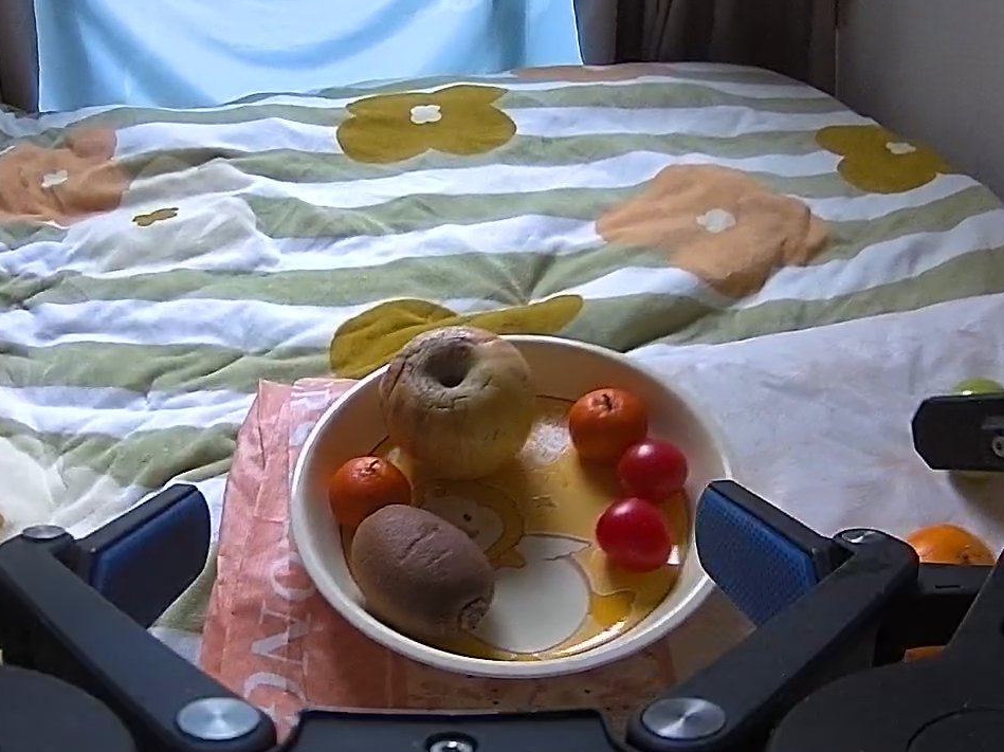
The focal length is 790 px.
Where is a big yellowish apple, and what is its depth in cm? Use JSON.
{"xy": [458, 404], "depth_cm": 34.5}
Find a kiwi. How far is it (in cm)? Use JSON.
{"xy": [423, 570], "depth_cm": 29.6}
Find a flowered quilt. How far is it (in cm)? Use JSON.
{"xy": [257, 235], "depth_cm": 95.8}
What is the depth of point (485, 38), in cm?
161.5
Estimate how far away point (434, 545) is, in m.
0.305
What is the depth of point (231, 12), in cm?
147.9
